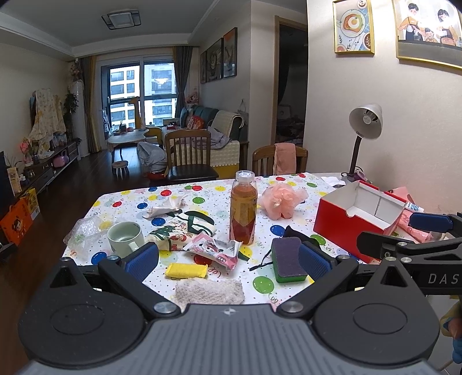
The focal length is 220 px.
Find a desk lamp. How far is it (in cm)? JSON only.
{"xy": [363, 135], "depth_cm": 69.4}
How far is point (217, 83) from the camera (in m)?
3.145
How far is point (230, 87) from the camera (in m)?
2.653
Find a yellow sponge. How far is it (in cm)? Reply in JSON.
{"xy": [186, 270], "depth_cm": 42.1}
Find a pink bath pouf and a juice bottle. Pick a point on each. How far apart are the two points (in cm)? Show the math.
Pink bath pouf: pixel (278, 198), depth ≈ 61.4 cm
Juice bottle: pixel (243, 208), depth ≈ 49.1 cm
Difference across the image ≈ 11.2 cm
Depth difference = 61.4 - 49.1 = 12.3 cm
Straight-line distance = √(difference across the image² + depth difference²) = √(11.2² + 12.3²) = 16.6 cm
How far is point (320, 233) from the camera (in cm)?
56.8
